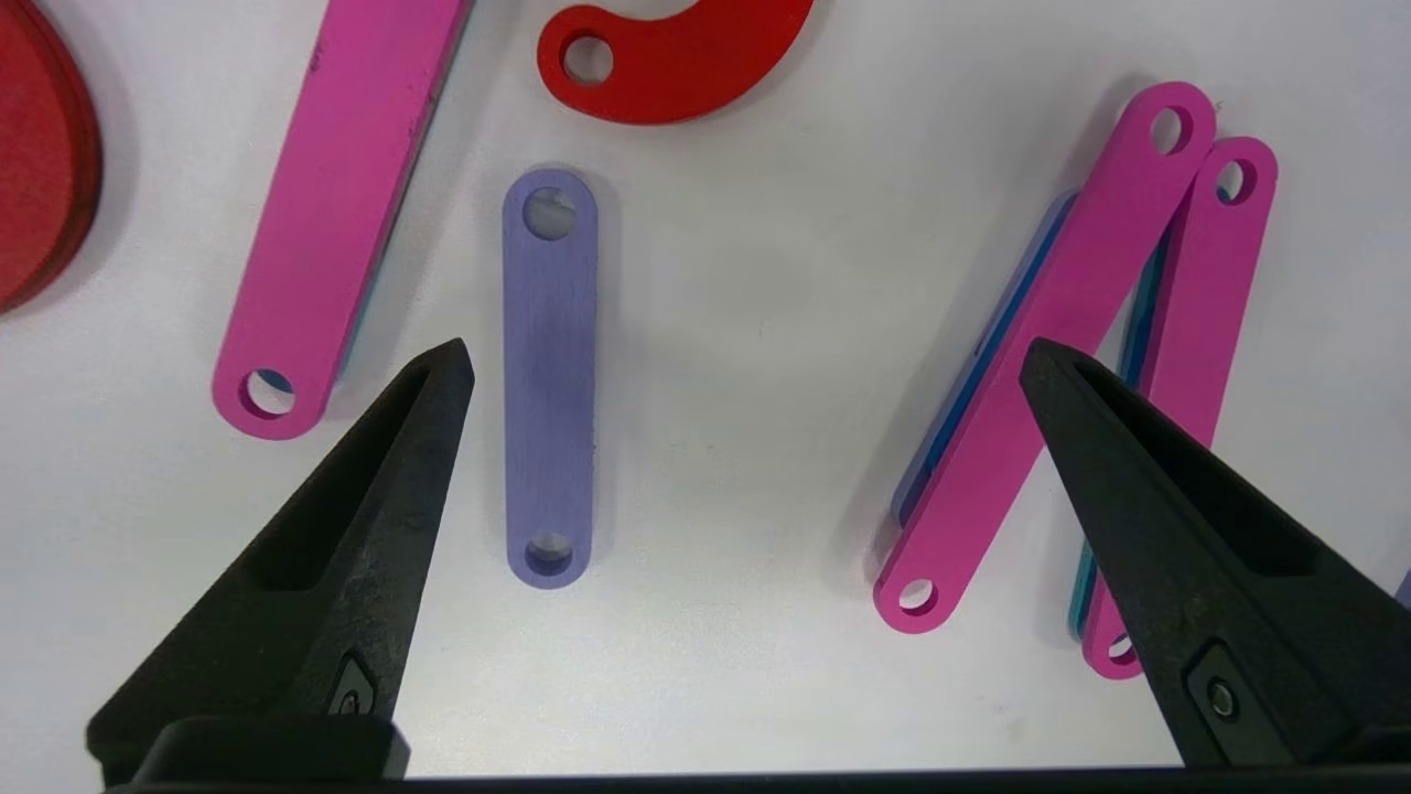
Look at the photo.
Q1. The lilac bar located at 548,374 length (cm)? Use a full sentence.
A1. The estimate for the length of the lilac bar located at 548,374 is 8.7 cm.

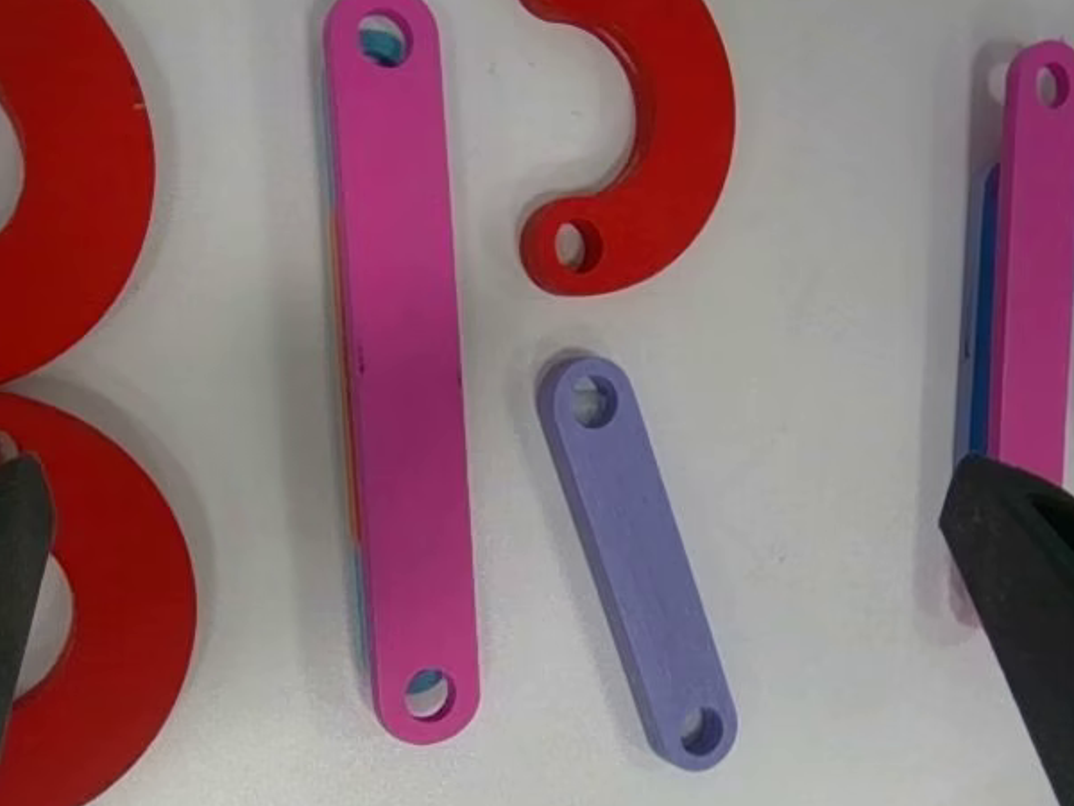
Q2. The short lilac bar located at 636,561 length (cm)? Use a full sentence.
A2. The estimate for the length of the short lilac bar located at 636,561 is 8.8 cm.

